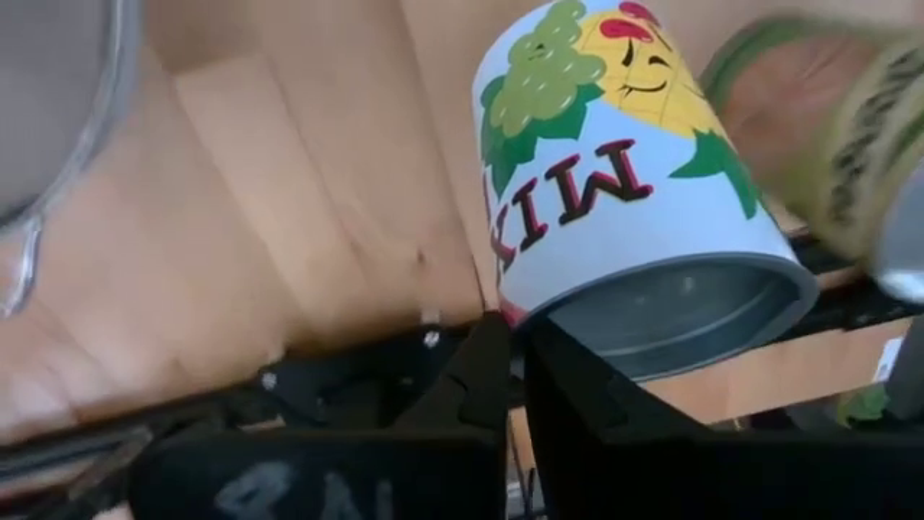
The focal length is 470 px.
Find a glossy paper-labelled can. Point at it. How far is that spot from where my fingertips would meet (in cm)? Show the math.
Where the fingertips would meet: at (507, 338), depth ≈ 10.9 cm
Glossy paper-labelled can: at (624, 195), depth ≈ 8.9 cm
Forward = object depth - fingertip depth = 8.9 - 10.9 = -2.0 cm
Right of the fingertips ≈ 2.0 cm
Down from the fingertips ≈ -3.1 cm
Total distance = √(forward² + right² + down²) = √((-2.0)² + 2.0² + (-3.1)²) = 4.2 cm
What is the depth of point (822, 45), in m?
0.14
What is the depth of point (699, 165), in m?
0.09
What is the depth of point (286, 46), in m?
0.21
